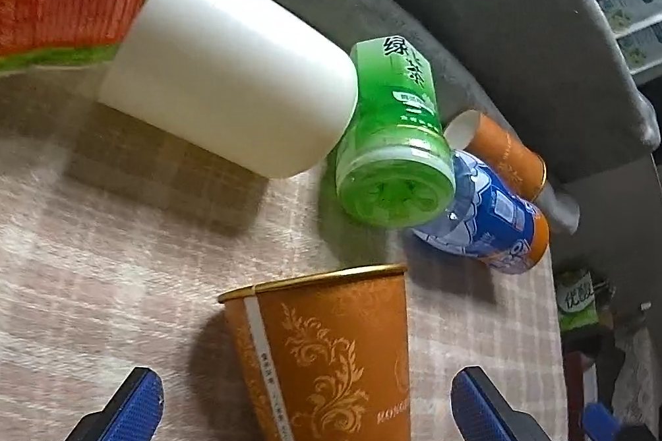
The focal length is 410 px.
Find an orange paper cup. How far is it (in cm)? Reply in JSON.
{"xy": [328, 388], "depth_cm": 12.0}
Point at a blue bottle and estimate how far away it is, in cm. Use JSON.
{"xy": [486, 217], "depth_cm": 22.7}
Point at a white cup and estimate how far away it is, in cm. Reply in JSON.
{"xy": [231, 65], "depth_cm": 12.8}
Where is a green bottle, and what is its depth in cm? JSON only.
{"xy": [394, 151], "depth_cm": 18.5}
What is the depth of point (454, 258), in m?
0.30
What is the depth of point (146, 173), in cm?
16.0
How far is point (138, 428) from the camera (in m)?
0.09
